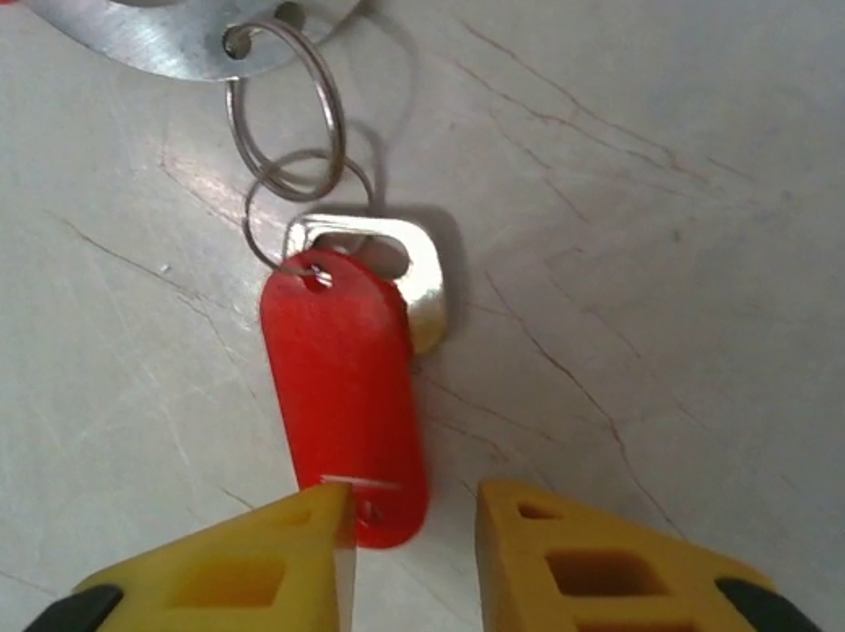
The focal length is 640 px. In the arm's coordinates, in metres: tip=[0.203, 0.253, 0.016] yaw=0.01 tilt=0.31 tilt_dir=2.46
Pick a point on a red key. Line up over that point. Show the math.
Red key: pixel (339, 352)
Spot straight below the gripper: (415, 510)
Offset right in the picture ≈ -0.011 m
Offset up in the picture ≈ 0.025 m
Picture right, in the arm's axes = (cos(yaw), sin(yaw)) = (cos(0.01), sin(0.01)) = (1.000, 0.010)
Picture up, in the arm's axes = (-sin(yaw), cos(yaw)) = (-0.010, 1.000)
Move = offset right × picture right + offset up × picture up = -0.011 × (1.000, 0.010) + 0.025 × (-0.010, 1.000) = (-0.011, 0.025) m
New position = tip + move = (0.203, 0.253) + (-0.011, 0.025) = (0.192, 0.278) m
Length of the move = √((-0.011)² + 0.025²) = 0.027 m
Lined up already (within 0.02 m)? 0.027 ≥ 0.02, so no
